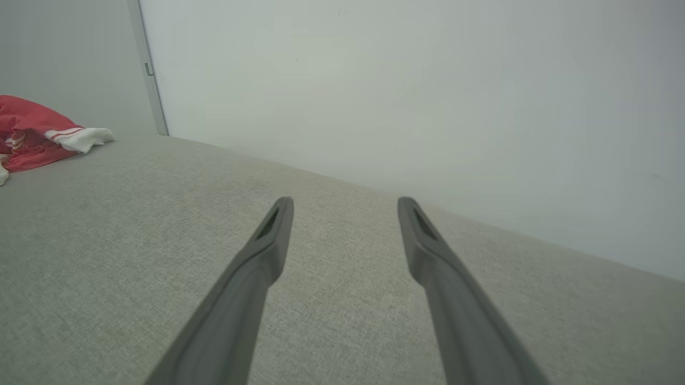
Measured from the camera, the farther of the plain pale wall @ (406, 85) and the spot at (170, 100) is the spot at (170, 100).
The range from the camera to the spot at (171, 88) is eight hundred two millimetres.
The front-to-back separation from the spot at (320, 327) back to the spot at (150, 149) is two hundred eighty-five millimetres.
